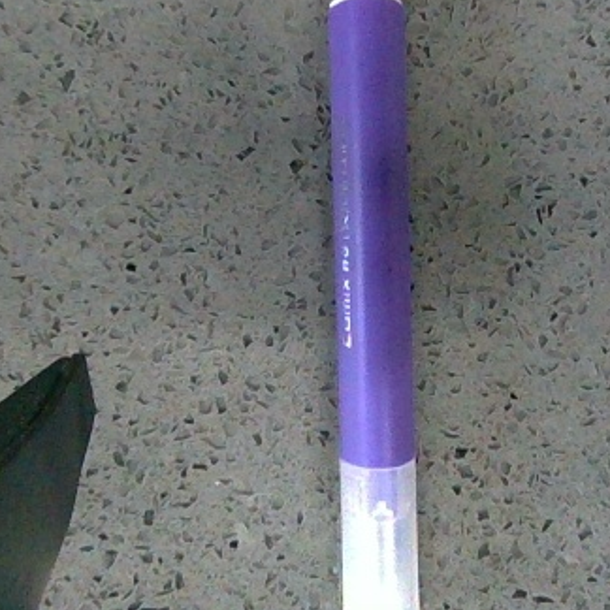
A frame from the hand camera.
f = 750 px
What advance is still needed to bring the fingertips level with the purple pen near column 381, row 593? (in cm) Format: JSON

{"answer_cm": 1.4}

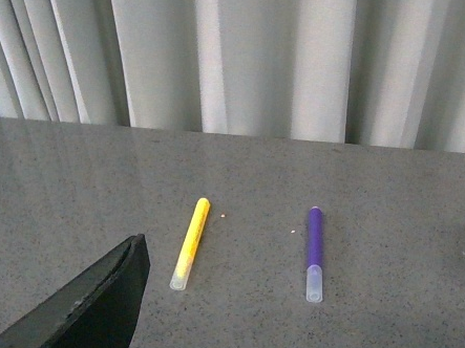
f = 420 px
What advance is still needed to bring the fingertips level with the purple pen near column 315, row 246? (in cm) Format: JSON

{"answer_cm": 26.8}

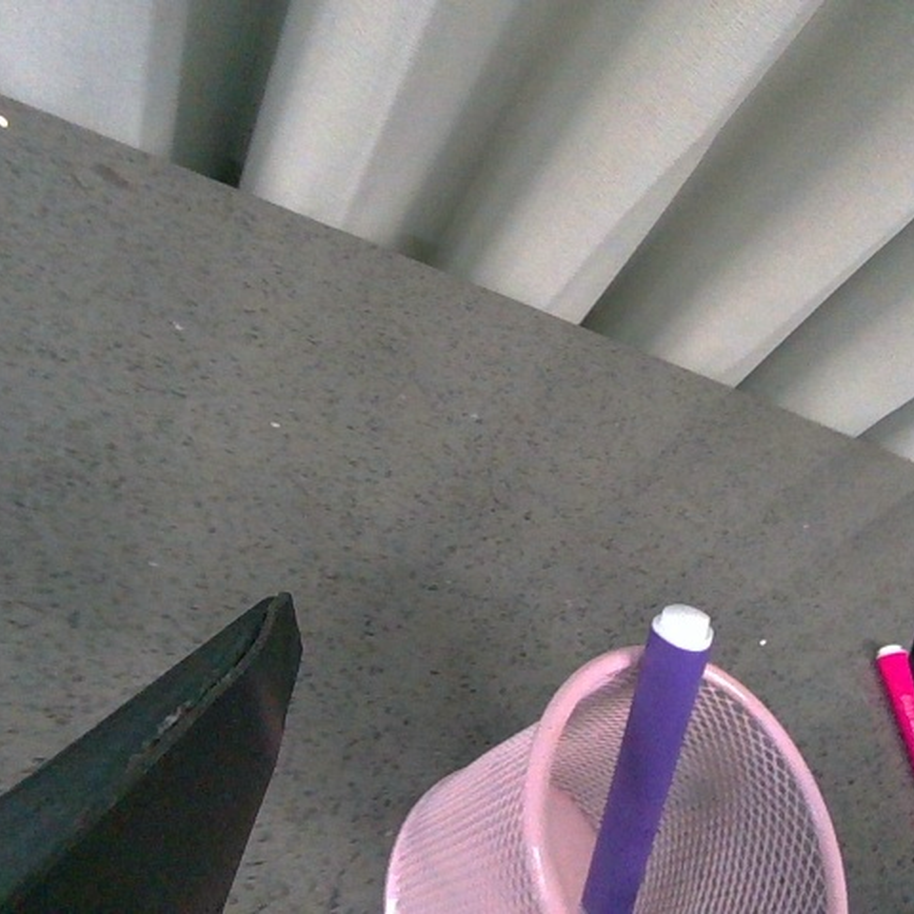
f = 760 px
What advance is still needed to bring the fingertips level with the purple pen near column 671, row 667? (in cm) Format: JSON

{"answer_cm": 4.8}

